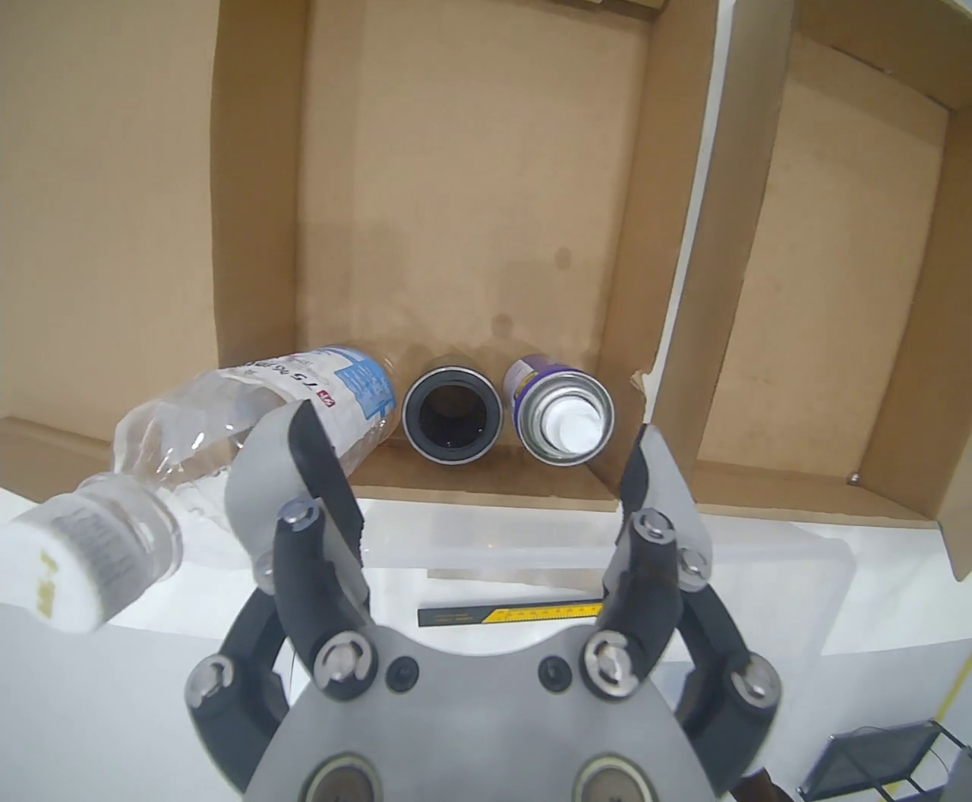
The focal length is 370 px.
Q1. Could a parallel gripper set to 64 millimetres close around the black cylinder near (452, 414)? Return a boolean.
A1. True

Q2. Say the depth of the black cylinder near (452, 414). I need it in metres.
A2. About 0.196 metres.

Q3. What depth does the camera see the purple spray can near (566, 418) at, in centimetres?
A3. About 14.8 centimetres.

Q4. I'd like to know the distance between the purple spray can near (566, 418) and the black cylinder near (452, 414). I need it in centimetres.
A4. About 6.9 centimetres.

